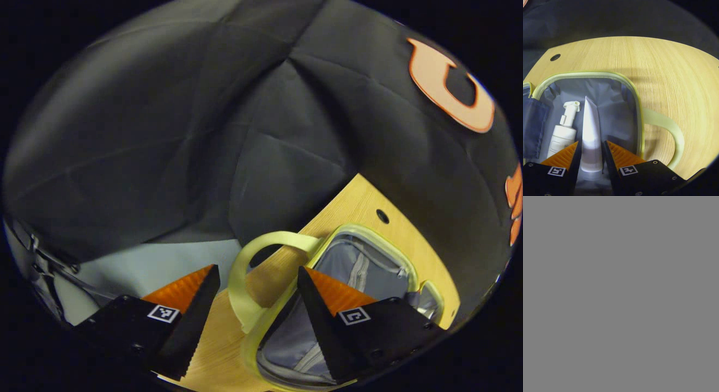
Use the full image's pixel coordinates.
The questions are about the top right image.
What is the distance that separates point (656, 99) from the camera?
217mm

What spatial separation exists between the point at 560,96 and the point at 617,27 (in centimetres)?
35.7

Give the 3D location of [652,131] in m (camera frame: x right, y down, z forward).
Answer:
(0.069, 0.073, 0.184)

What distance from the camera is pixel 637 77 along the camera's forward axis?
0.245 metres

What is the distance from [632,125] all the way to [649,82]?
0.129 metres

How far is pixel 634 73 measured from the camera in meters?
0.252

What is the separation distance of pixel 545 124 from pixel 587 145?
117 millimetres

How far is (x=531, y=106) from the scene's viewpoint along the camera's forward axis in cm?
12.8

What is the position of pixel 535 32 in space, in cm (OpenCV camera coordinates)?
(-33.2, -34.5, 22.0)

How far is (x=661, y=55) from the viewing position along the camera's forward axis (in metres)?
0.287

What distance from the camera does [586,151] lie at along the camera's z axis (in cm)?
12.2

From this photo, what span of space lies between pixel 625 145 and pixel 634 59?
253 millimetres

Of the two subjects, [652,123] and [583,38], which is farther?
[583,38]

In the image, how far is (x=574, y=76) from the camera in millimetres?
162

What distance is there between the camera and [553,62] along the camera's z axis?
0.298 m

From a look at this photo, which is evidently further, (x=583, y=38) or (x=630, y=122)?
(x=583, y=38)

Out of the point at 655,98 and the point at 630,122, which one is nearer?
the point at 630,122
